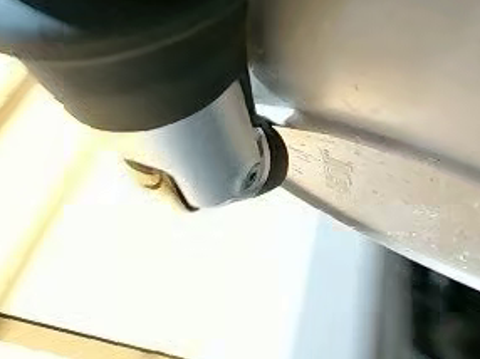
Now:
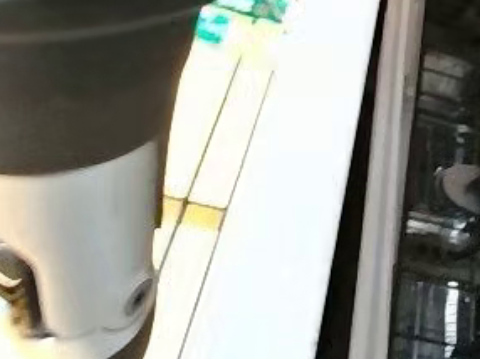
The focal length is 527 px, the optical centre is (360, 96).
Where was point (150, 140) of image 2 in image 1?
on the gripper
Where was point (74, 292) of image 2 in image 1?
on the gripper
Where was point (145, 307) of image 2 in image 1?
on the gripper
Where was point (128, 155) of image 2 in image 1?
on the gripper
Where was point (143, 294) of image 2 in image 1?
on the gripper
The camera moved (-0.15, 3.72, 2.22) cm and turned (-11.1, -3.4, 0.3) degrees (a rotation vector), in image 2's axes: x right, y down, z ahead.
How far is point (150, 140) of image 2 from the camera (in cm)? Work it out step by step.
In image 1: it moves with the camera, so can't triangulate
Estimated depth ≈ 6.8 cm
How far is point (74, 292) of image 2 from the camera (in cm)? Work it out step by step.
In image 1: it moves with the camera, so can't triangulate
Estimated depth ≈ 7.0 cm
